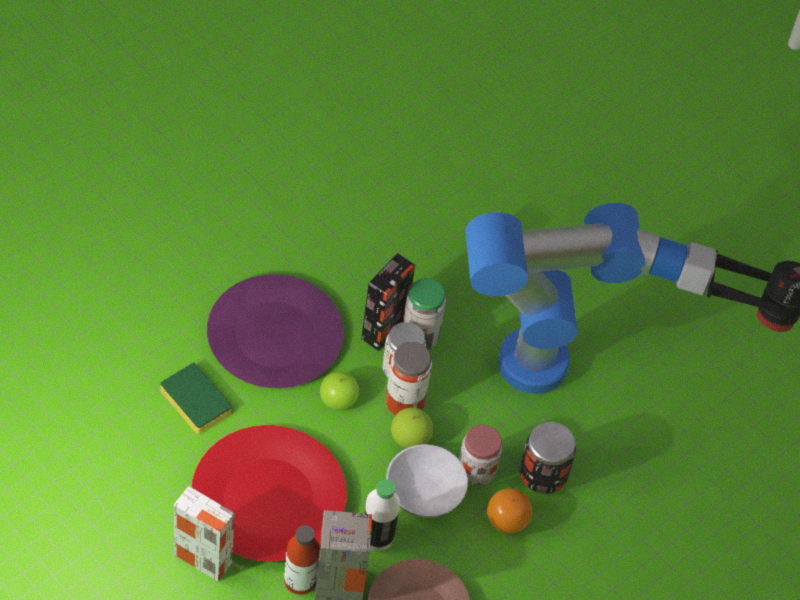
The distance between the lens and the jar at <426, 308> is 12.4 ft.
Along the camera's viewing axis, the plate at <275, 331> is 12.7 ft out.
The camera depth at pixel <325, 500> is 12.1 ft.
The jar at <426, 308> and the plate at <275, 331> sit about 1.0 ft from each other.
The box at <386, 300> sits 12.3 ft from the camera.
